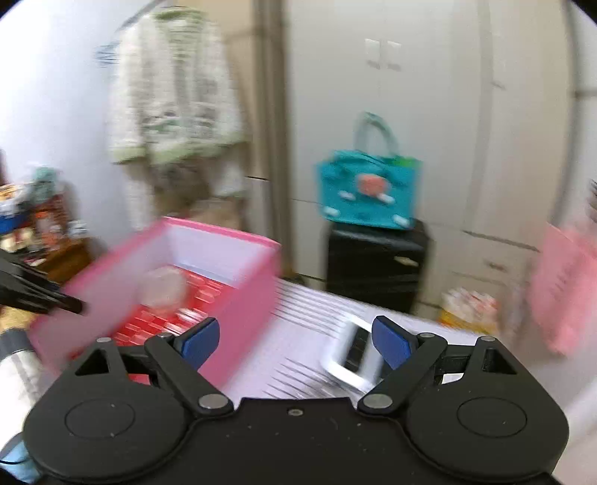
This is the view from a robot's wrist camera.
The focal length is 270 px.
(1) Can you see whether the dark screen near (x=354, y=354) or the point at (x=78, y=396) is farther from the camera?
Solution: Of the two, the dark screen near (x=354, y=354) and the point at (x=78, y=396), the farther is the dark screen near (x=354, y=354).
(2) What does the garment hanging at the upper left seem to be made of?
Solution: It looks like it is made of knitted yarn.
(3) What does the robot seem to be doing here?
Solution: Possibly packing or unpacking a box
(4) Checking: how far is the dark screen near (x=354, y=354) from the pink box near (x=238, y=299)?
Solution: As the crow flies, the dark screen near (x=354, y=354) to the pink box near (x=238, y=299) is 5.9 inches.
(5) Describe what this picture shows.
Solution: A black gripper with blue pads reaches toward a light striped surface holding an open pink box and a white object with a dark panel, with a teal bag, a hanging knitted sweater and pale cabinets behind.
